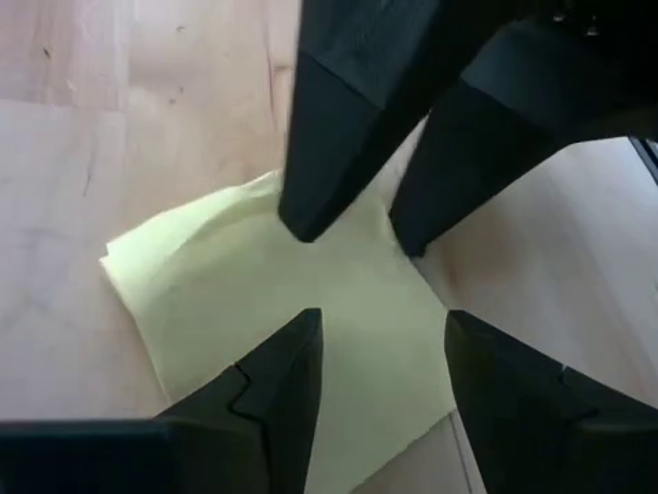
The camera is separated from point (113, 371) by 4 inches.
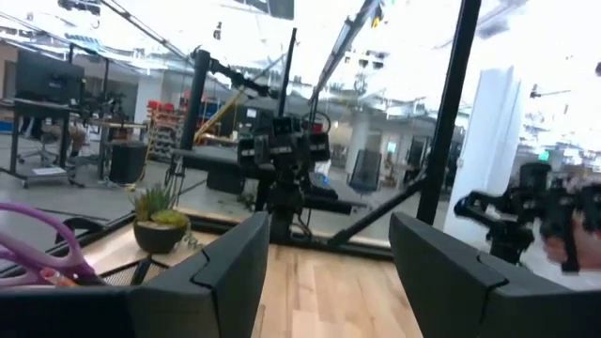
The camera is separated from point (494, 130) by 135 inches.
